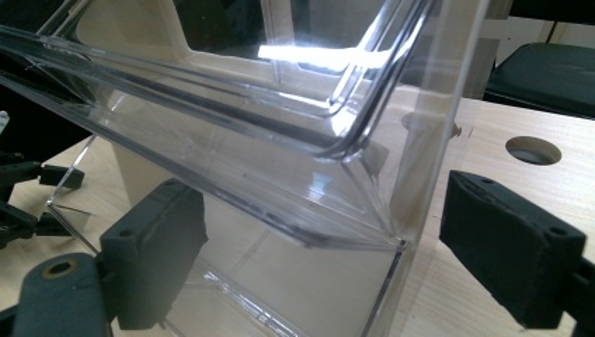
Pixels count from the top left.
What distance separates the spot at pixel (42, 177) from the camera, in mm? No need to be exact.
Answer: 362
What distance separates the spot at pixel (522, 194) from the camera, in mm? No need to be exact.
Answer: 289
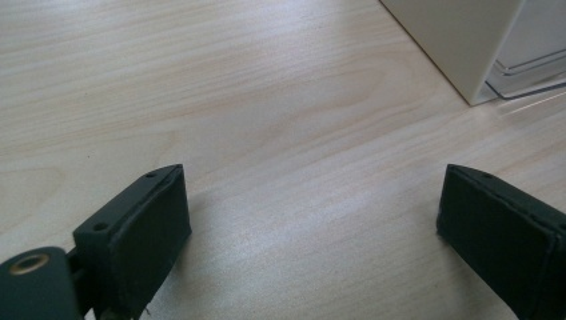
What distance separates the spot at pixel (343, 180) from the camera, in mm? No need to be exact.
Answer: 137
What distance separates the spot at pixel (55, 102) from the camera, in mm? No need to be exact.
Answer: 164
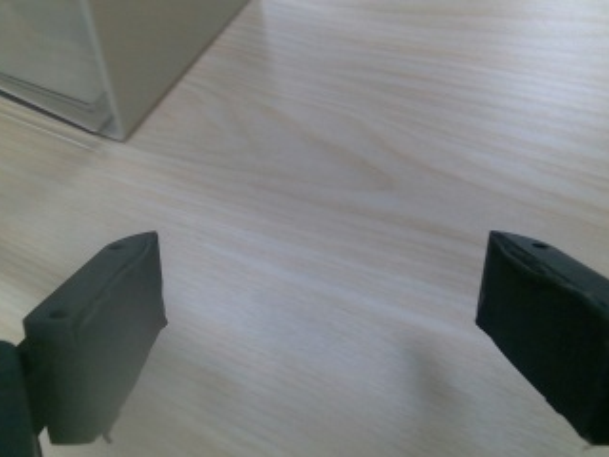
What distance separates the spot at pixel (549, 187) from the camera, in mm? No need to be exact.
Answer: 161
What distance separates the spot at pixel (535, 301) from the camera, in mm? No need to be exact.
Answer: 81
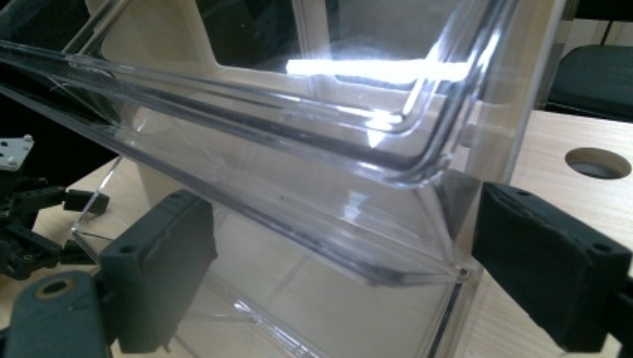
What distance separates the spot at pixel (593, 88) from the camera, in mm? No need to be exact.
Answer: 828
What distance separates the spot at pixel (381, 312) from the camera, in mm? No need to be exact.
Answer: 238
